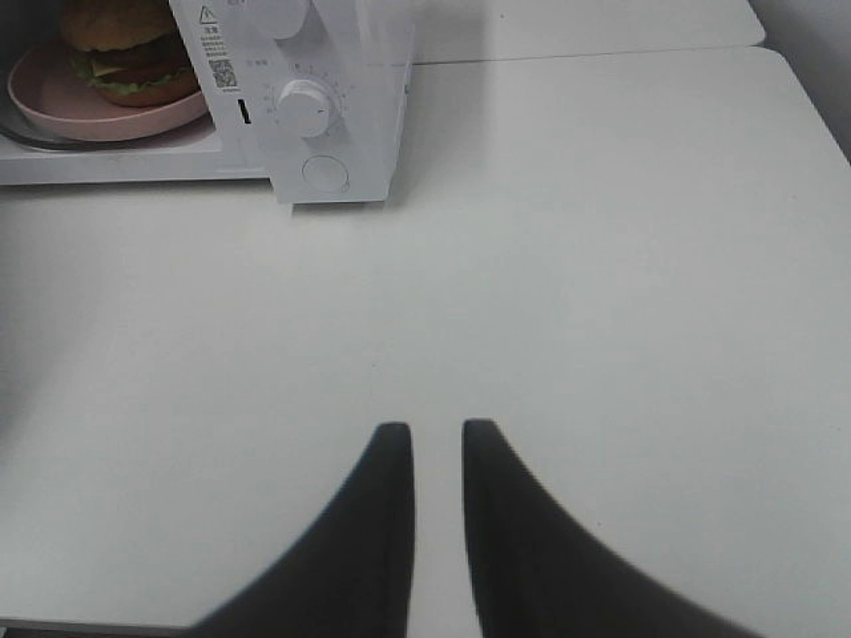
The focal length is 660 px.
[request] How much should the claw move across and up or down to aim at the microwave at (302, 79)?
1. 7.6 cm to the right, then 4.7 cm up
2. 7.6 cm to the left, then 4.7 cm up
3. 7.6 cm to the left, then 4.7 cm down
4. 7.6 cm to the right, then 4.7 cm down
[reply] 2. 7.6 cm to the left, then 4.7 cm up
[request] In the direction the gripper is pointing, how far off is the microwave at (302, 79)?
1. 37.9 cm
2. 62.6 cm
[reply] 1. 37.9 cm
